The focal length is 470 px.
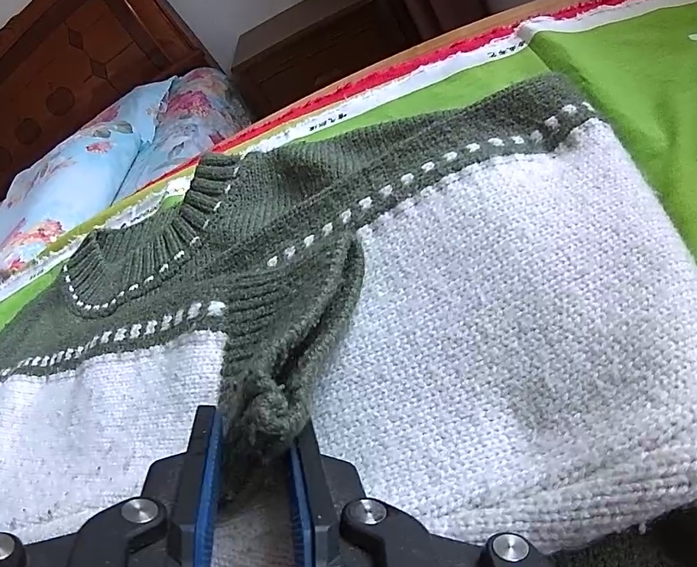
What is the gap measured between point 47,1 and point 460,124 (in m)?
1.75

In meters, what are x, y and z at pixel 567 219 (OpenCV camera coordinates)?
(0.063, -0.018, 0.122)

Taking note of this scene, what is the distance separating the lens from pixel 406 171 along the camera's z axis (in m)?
0.16

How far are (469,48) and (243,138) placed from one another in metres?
0.17

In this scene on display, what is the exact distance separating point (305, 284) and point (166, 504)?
83 millimetres

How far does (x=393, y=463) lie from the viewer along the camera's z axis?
0.350 feet

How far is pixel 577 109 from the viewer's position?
0.15 metres

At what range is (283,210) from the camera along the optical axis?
21.2 centimetres

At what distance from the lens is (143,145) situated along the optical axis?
1120mm

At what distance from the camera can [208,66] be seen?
4.708 ft

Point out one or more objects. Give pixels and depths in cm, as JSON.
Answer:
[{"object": "nightstand", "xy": [313, 37], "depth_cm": 121.8}, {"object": "small knitted sweater", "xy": [520, 298], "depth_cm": 11.7}]

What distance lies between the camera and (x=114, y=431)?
145mm

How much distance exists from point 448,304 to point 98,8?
66.33 inches

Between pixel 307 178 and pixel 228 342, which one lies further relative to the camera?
pixel 307 178

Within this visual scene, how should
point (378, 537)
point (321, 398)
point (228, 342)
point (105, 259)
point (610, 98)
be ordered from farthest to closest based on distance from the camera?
point (105, 259) > point (610, 98) > point (228, 342) > point (321, 398) > point (378, 537)

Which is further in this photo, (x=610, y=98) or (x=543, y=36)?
(x=543, y=36)

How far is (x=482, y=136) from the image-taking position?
0.16 metres

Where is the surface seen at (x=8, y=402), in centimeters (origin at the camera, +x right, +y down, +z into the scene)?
(-17.4, 6.3, 19.2)
